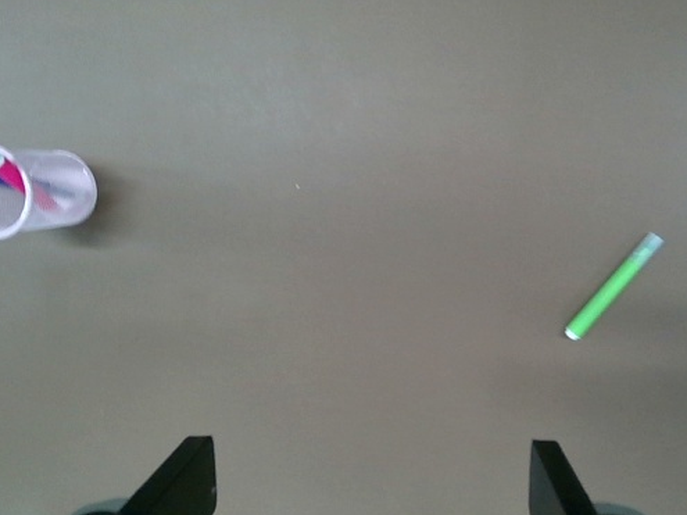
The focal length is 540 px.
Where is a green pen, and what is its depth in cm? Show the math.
Location: (614, 288)
Opposite edges: (568, 338), (657, 236)
Size in the image = √((657 − 568)² + (338 − 236)²) = 135 px
True size ≈ 13.3 cm
Distance = focal length × true size ÷ size in the image = 540 × 13.3 ÷ 135 = 53.2 cm
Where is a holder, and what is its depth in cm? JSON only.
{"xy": [24, 192], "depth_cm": 52.2}
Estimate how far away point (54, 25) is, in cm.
57.4
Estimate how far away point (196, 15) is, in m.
0.554
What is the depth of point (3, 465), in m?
0.668
